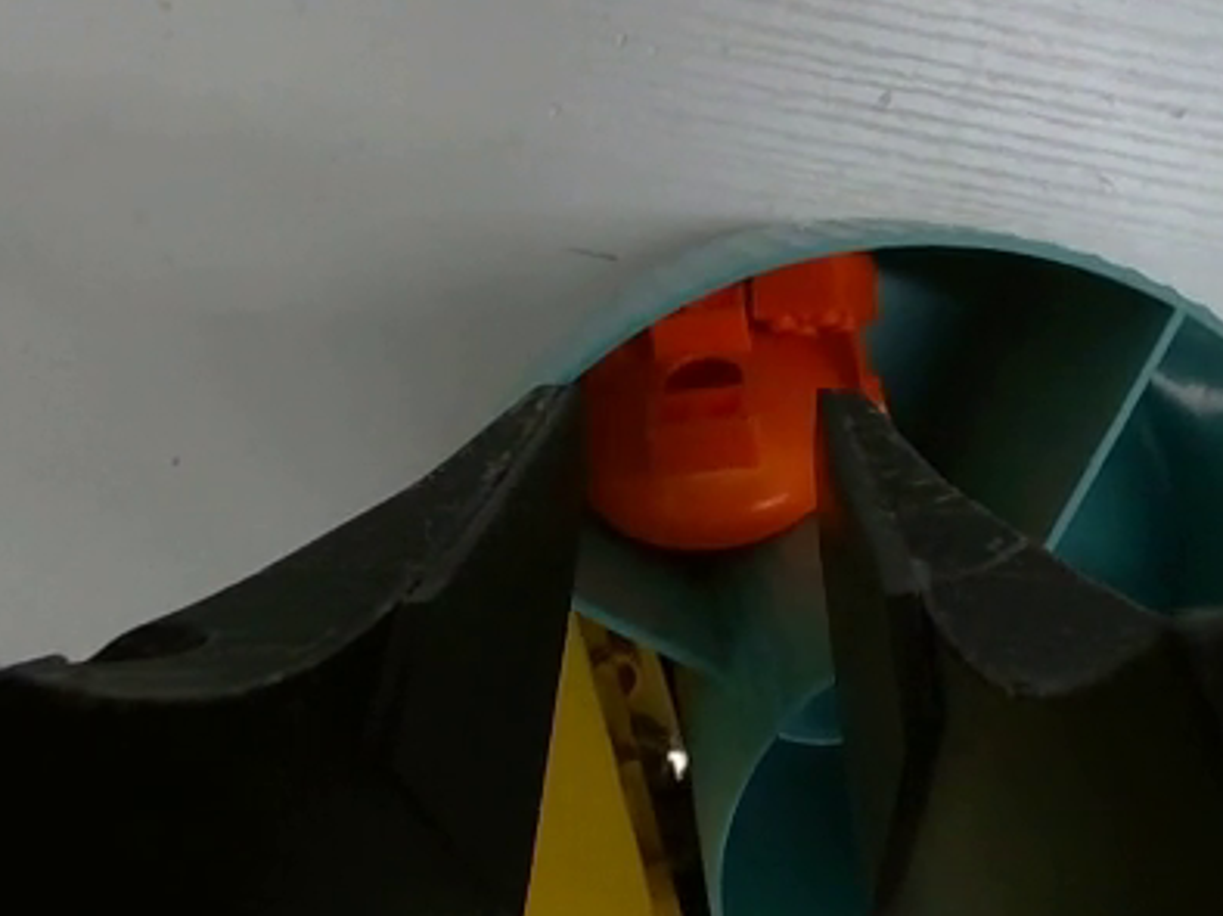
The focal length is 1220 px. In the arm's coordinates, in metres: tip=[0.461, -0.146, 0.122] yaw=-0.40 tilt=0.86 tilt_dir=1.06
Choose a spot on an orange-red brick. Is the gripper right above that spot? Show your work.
Orange-red brick: pixel (734, 386)
Where the gripper would land: (670, 378)
Gap right in the picture ≈ 0.010 m
Gap up in the picture ≈ -0.001 m
Picture right, in the arm's axes = (cos(yaw), sin(yaw)) = (cos(-0.40), sin(-0.40)) = (0.921, -0.389)
Picture up, in the arm's axes = (-sin(yaw), cos(yaw)) = (0.389, 0.921)
Move = gap right · picture right + gap up · picture up = 0.010 · (0.921, -0.389) + (-0.001) · (0.389, 0.921) = (0.009, -0.005) m
Goal = tip + move = (0.461, -0.146) + (0.009, -0.005) = (0.470, -0.151) m
Length of the move = √(0.009² + (-0.005)²) = 0.010 m
Lined up (within 0.02 m)? 0.010 < 0.02, so yes
